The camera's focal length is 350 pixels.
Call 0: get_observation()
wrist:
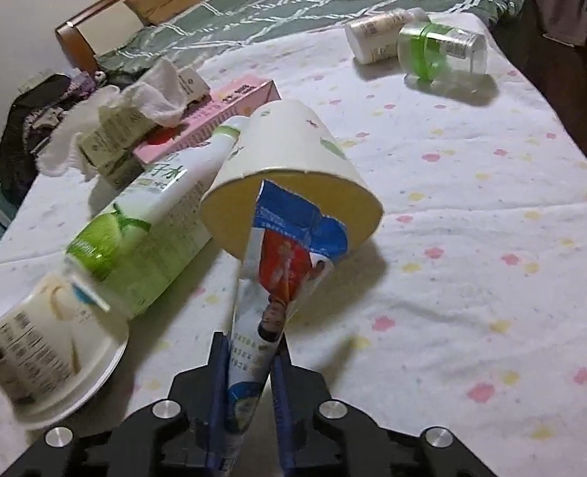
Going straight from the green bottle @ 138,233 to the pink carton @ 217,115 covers twelve centimetres.
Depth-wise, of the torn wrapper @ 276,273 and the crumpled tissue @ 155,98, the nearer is the torn wrapper.
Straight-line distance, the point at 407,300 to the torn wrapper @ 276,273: eight centimetres.
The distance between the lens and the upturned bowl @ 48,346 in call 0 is thirteen centimetres.
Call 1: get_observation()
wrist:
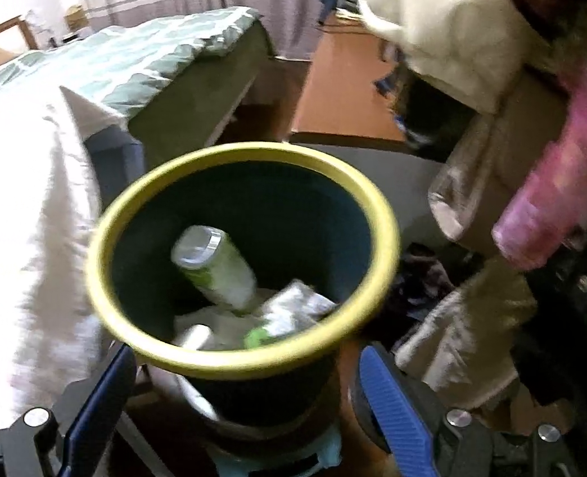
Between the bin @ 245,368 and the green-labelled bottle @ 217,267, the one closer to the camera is the bin.
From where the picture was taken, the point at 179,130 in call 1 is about one hundred nine centimetres away.
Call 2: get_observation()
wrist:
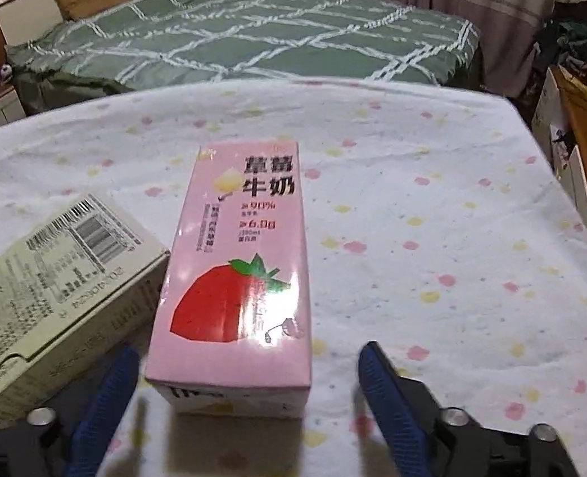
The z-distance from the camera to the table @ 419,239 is eighteen centimetres.
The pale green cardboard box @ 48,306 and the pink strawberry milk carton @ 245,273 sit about eight centimetres from each other.
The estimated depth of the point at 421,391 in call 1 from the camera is nine centimetres.
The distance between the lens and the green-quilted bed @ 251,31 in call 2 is one hundred eleven centimetres.
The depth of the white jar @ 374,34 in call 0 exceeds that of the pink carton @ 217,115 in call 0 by four centimetres.
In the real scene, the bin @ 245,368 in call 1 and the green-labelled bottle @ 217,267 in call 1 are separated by seventeen centimetres, point to point.
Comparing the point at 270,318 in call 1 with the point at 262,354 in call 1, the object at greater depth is the point at 270,318 in call 1.
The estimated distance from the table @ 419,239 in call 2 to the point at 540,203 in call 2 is eleven centimetres.
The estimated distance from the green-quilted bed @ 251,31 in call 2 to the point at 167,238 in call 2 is one hundred twenty-one centimetres.
